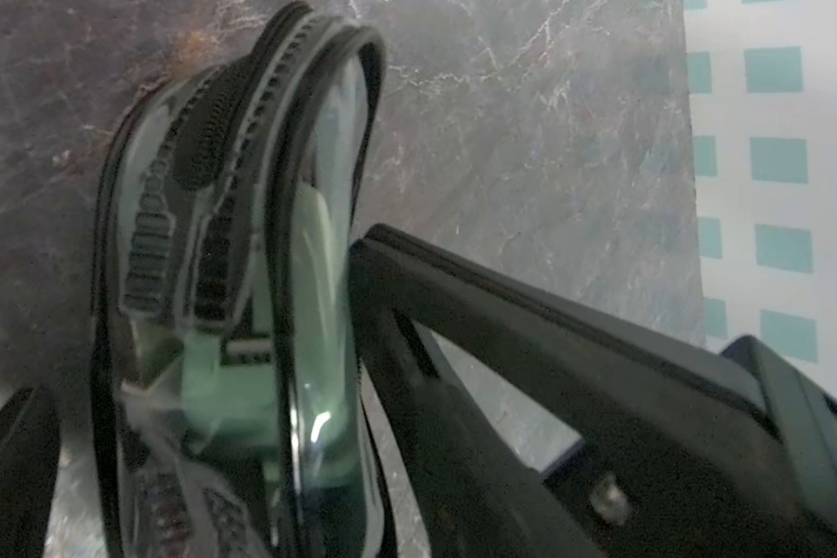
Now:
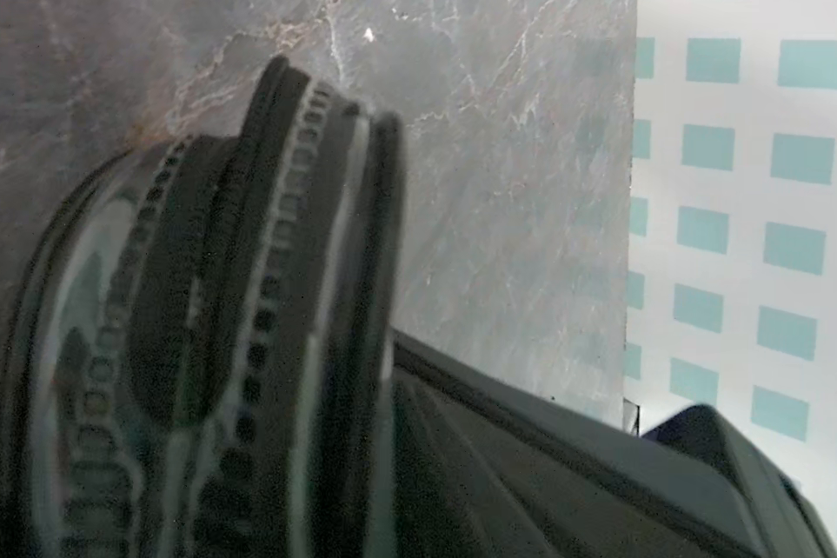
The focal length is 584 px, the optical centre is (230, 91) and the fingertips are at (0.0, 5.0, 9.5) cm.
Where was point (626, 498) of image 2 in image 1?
[610, 347]
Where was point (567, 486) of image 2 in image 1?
[540, 324]
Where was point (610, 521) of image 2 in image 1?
[589, 350]
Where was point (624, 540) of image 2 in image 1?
[601, 362]
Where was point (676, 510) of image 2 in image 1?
[665, 362]
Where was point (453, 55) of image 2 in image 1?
[470, 27]
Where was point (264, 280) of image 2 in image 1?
[256, 107]
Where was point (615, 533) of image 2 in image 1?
[593, 357]
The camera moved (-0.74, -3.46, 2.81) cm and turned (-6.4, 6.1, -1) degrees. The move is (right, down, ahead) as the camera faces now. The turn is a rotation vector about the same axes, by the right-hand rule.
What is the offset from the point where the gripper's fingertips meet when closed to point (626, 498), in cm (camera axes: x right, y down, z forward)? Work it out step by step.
Match in image 1: (610, 347)
Lens distortion: small
With the camera's turn undone = (610, 347) rotated by (6.4, -6.1, 1) degrees = (511, 266)
Shift in y = 266 - 498 = -232 px
Pixels from centre = 266 - 91 = 175 px
Depth = (focal length × move down - pixels from centre × move ahead) / shift = (584 × (-3.46) - 175 × 2.81) / (-232) = (-2020.64 - 491.75) / (-232) = -2512.39 / (-232) = 10.8 cm
Right of the camera ≈ 7.3 cm
Down from the camera ≈ 7.1 cm
Offset = (right, down, depth) - fingertips = (7.3, 7.1, 10.8) - (0.0, 5.0, 9.5) = (7.3, 2.1, 1.3) cm
Would closing now pinch that exact spot? no
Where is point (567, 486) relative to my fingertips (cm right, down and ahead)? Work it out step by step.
Match in image 1: (540, 324)
Lens distortion: small
With the camera's turn undone = (540, 324) rotated by (6.4, -6.1, 1) degrees = (452, 247)
Shift in y = 247 - 486 = -239 px
Pixels from centre = 247 - 91 = 156 px
Depth = (focal length × move down - pixels from centre × move ahead) / shift = (584 × (-3.46) - 156 × 2.81) / (-239) = (-2020.64 - 438.36) / (-239) = -2459 / (-239) = 10.3 cm
Right of the camera ≈ 6.0 cm
Down from the camera ≈ 6.5 cm
Offset = (right, down, depth) - fingertips = (6.0, 6.5, 10.3) - (0.0, 5.0, 9.5) = (6.0, 1.5, 0.8) cm
Would closing now pinch that exact spot? no
